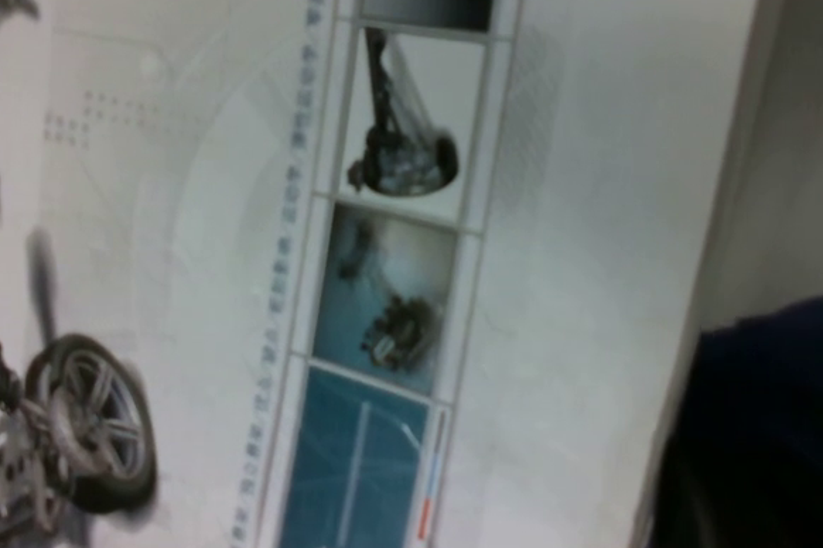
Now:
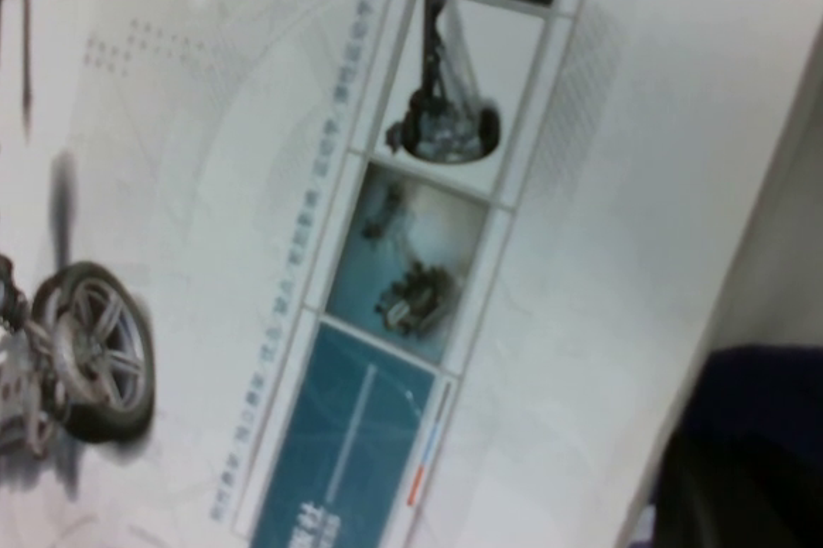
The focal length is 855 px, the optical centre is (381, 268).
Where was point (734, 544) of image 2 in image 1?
on the gripper
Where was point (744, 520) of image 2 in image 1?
on the gripper
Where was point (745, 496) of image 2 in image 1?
on the gripper
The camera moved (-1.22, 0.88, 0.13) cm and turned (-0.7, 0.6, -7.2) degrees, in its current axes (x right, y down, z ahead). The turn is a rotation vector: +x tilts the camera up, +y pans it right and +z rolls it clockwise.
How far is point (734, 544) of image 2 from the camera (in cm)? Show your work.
Match in image 1: it moves with the camera, so can't triangulate
Depth ≈ 8.7 cm
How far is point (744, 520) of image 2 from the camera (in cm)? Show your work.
Match in image 1: it moves with the camera, so can't triangulate
Depth ≈ 9.2 cm
